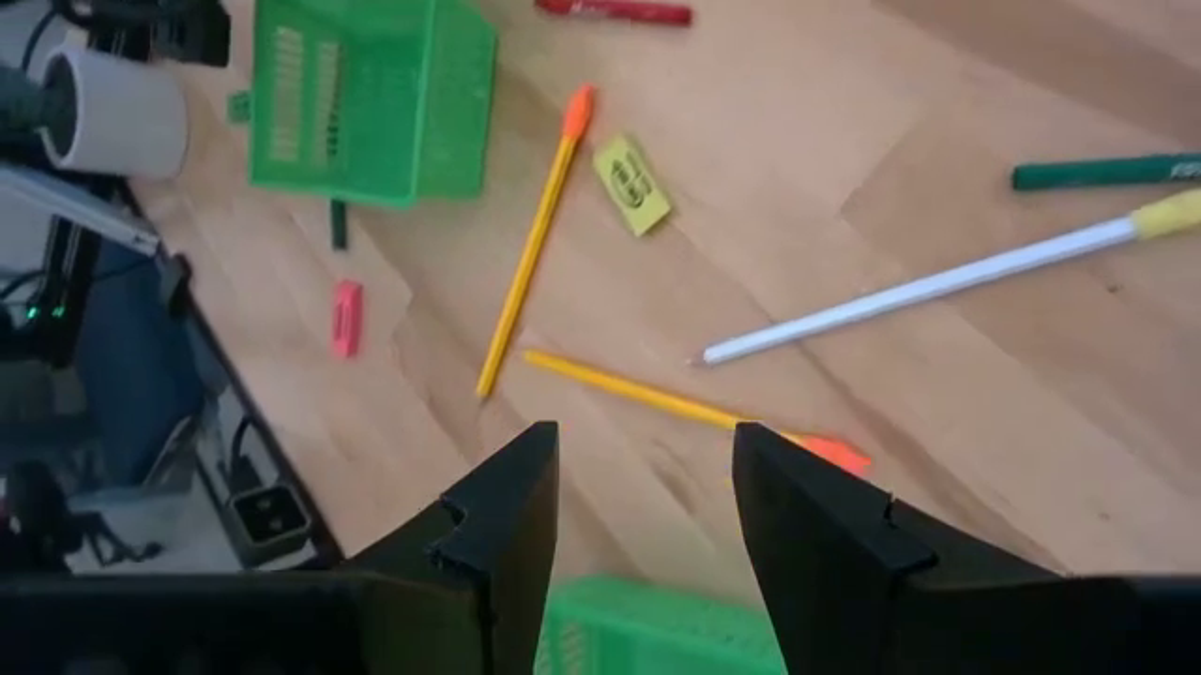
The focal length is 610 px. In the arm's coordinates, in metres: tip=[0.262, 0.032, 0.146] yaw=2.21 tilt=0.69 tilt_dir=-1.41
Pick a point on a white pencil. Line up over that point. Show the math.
White pencil: at (1170, 216)
Where the gripper would land: (860, 371)
Offset right in the image ≈ 0.085 m
Offset up in the image ≈ 0.052 m
Image right, in the arm's axes = (cos(yaw), sin(yaw)) = (cos(2.21), sin(2.21)) = (-0.597, 0.803)
Image up, in the arm's axes = (-sin(yaw), cos(yaw)) = (-0.803, -0.597)
Move = offset right × image right + offset up × image up = 0.085 × (-0.597, 0.803) + 0.052 × (-0.803, -0.597) = (-0.093, 0.037) m
Goal = tip + move = (0.262, 0.032) + (-0.093, 0.037) = (0.169, 0.069) m
Length of the move = √((-0.093)² + 0.037²) = 0.100 m
Lined up before moving (within 0.02 m)? 0.100 ≥ 0.02, so no
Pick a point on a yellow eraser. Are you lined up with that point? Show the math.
Yellow eraser: at (620, 162)
Where the gripper would land: (860, 371)
Offset right in the image ≈ -0.105 m
Offset up in the image ≈ 0.090 m
Image right, in the arm's axes = (cos(yaw), sin(yaw)) = (cos(2.21), sin(2.21)) = (-0.597, 0.803)
Image up, in the arm's axes = (-sin(yaw), cos(yaw)) = (-0.803, -0.597)
Move = offset right × image right + offset up × image up = -0.105 × (-0.597, 0.803) + 0.090 × (-0.803, -0.597) = (-0.010, -0.138) m
Goal = tip + move = (0.262, 0.032) + (-0.010, -0.138) = (0.252, -0.106) m
Length of the move = √((-0.010)² + (-0.138)²) = 0.138 m
Lined up (within 0.02 m)? 0.138 ≥ 0.02, so no
